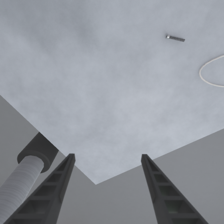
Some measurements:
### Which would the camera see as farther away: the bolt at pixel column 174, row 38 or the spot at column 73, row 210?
the spot at column 73, row 210

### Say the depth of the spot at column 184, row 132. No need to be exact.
33cm

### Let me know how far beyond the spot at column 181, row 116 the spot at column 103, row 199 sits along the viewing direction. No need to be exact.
169cm

